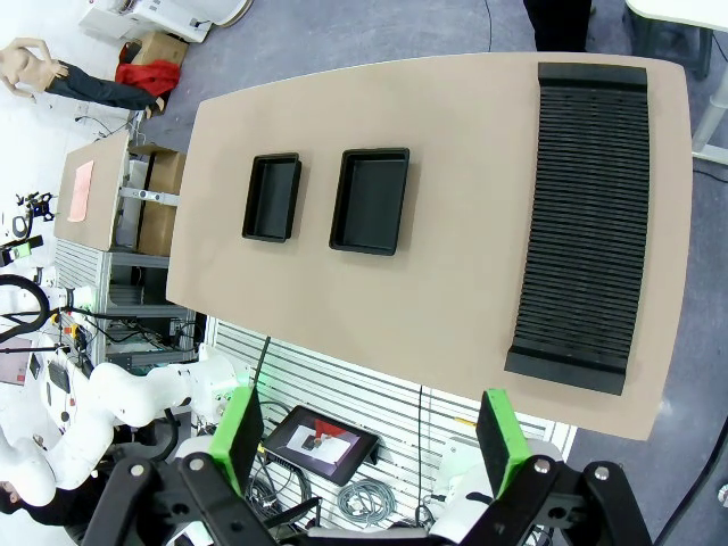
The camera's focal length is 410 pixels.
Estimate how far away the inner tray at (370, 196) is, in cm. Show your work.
Real span ~ 12.6 cm
Opposite edges: (336, 194), (402, 203)
Span in pixels = sqrt((402 - 336)**2 + (203 - 194)**2) = 67 px
Distance = focal length * real span / span in pixels = 410 * 12.6 / 67 = 77.1 cm
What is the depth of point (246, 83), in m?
2.248
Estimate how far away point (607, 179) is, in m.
0.505
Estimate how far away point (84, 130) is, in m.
2.714
